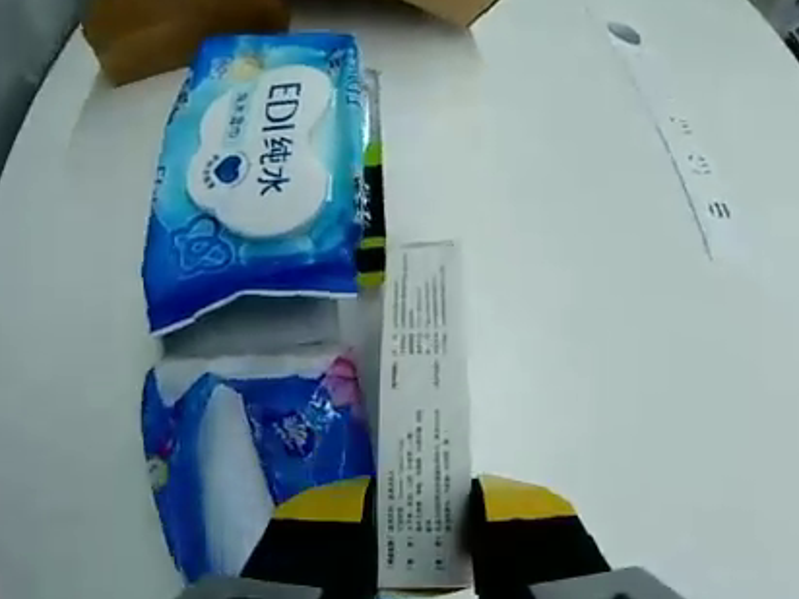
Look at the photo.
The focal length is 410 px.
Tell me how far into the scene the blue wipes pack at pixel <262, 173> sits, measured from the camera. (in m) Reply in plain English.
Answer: Relative to the camera, the blue wipes pack at pixel <262, 173> sits at a depth of 0.174 meters.
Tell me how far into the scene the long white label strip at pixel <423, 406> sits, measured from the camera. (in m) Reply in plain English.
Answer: Relative to the camera, the long white label strip at pixel <423, 406> sits at a depth of 0.117 meters.
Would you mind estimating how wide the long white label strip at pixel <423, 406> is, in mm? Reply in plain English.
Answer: The width of the long white label strip at pixel <423, 406> is 26 millimeters.
